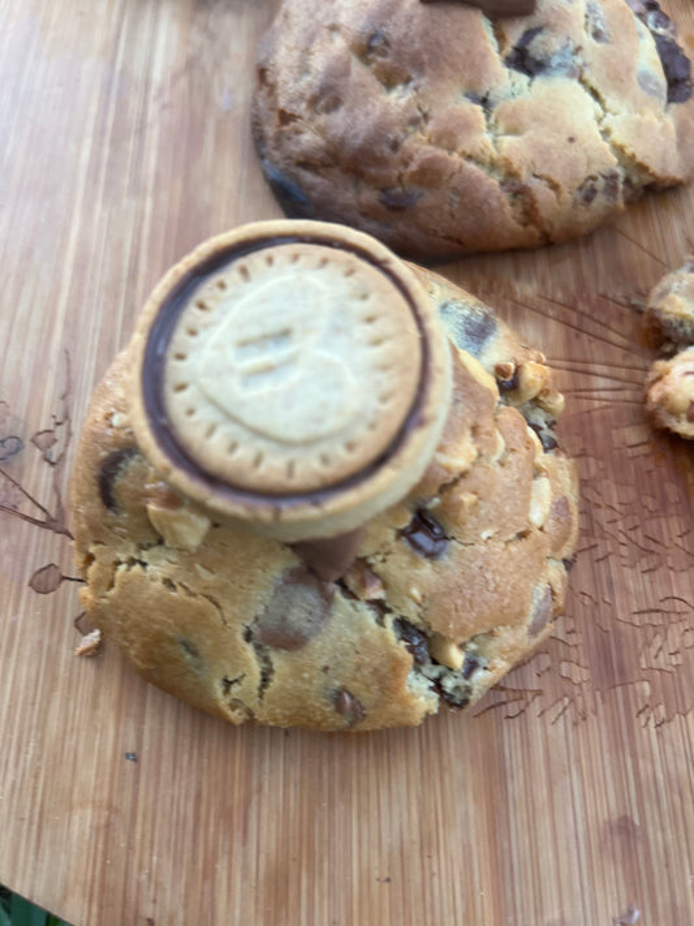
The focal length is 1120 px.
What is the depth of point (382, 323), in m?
0.160
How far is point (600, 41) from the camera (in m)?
0.241
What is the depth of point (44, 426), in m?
0.244
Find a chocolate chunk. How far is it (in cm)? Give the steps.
Position in the image: (293, 611)
Opposite edges: (264, 645), (320, 581)
Size in pixels = √((320 − 264)² + (645 − 581)²) = 85 px
Physical size ≈ 1.5 cm
Depth = focal length × physical size ÷ size in pixels = 1120 × 1.5 ÷ 85 = 19.8 cm
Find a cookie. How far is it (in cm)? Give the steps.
Position in the image: (360, 581)
Opposite edges: (82, 597), (574, 503)
Size in pixels = √((574 − 82)² + (597 − 503)²) = 501 px
Physical size ≈ 8.9 cm
Depth = focal length × physical size ÷ size in pixels = 1120 × 8.9 ÷ 501 = 19.9 cm
